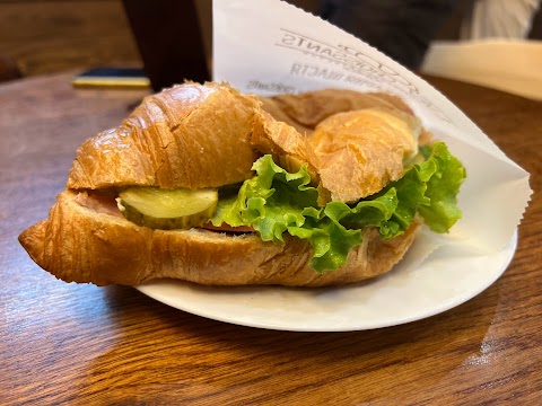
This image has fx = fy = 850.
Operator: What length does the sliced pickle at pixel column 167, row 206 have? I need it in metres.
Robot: 0.038
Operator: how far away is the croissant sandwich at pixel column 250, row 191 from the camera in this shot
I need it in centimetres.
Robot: 32.7
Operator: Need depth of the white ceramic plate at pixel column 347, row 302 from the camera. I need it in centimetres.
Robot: 33.2
